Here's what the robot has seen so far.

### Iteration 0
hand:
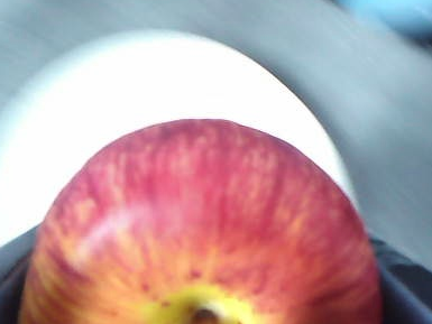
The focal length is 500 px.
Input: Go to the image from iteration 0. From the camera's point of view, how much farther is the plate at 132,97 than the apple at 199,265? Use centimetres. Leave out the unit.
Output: 20.8
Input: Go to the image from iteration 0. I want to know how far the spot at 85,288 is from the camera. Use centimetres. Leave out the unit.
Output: 8.1

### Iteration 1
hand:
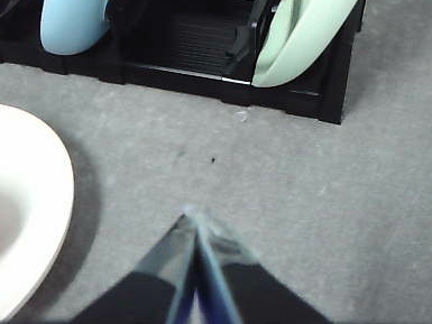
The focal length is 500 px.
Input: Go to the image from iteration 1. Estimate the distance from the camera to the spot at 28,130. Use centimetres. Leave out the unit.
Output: 36.6
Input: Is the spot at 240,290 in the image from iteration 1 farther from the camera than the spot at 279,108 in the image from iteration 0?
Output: No.
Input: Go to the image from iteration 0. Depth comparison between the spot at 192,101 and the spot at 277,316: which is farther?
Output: spot at 192,101
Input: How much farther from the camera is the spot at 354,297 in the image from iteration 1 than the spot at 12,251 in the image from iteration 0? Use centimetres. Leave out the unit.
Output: 19.6
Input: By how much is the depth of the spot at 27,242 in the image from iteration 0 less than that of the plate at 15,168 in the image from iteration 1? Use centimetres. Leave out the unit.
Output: 25.5
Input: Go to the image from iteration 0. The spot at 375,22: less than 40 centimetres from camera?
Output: Yes.
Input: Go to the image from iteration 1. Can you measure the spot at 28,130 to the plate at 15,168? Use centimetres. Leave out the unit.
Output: 2.9
